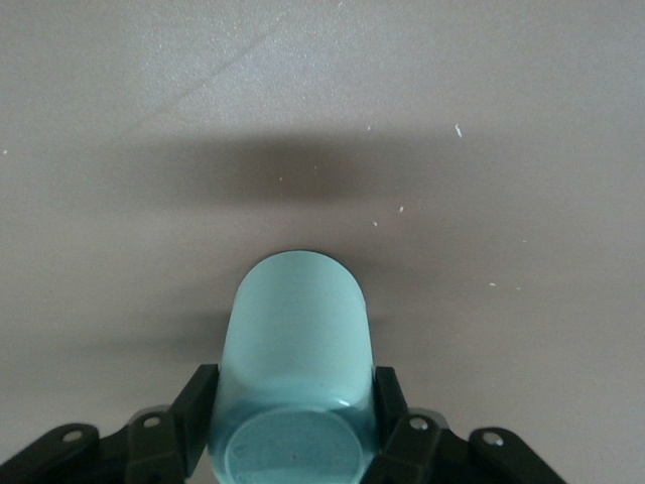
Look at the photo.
Prompt: Is the surface at x=460, y=98 more in the foreground than the cup?
Response: no

Prompt: How far is the surface at x=375, y=74 from where the picture was taken?
Response: 16.4 centimetres

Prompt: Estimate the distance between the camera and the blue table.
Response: I can't see the blue table here.

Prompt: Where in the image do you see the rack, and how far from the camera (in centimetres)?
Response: I can't see the rack here.

